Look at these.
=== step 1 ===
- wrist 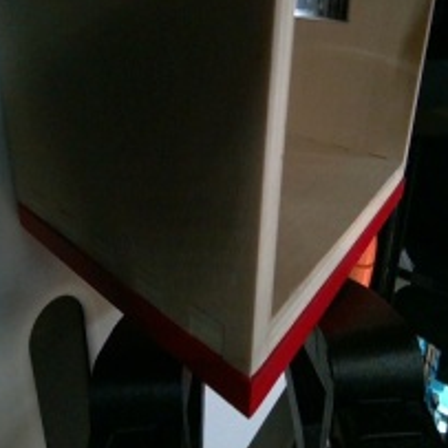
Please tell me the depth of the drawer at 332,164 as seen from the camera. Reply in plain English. The camera is 114 millimetres from the drawer at 332,164.
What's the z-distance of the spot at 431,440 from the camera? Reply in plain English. That's 67 millimetres.
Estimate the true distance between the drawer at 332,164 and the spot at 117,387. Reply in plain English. About 82 millimetres, straight-line.
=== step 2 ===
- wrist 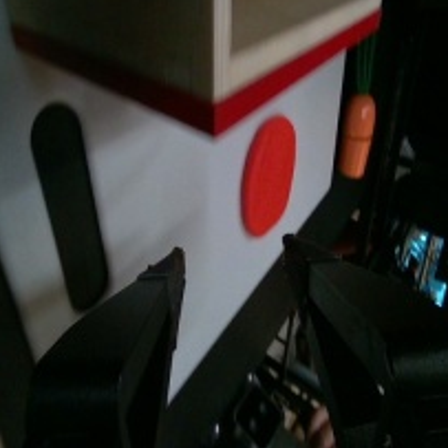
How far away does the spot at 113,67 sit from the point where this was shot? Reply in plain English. Approximately 82 millimetres.
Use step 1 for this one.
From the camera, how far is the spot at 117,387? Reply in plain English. The depth is 72 millimetres.
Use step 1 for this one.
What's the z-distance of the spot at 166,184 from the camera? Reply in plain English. Looks like 60 millimetres.
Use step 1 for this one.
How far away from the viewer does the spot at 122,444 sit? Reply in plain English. The depth is 71 millimetres.
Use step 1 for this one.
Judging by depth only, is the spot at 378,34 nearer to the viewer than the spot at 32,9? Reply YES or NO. NO
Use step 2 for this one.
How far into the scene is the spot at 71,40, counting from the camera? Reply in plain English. About 89 millimetres from the camera.
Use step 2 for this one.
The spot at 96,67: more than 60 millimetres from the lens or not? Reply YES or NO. YES
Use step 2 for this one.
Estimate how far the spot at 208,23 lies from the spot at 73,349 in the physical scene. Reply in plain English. Best guess: 61 millimetres.
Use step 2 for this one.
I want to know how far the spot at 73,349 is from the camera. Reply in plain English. Somewhere near 79 millimetres.
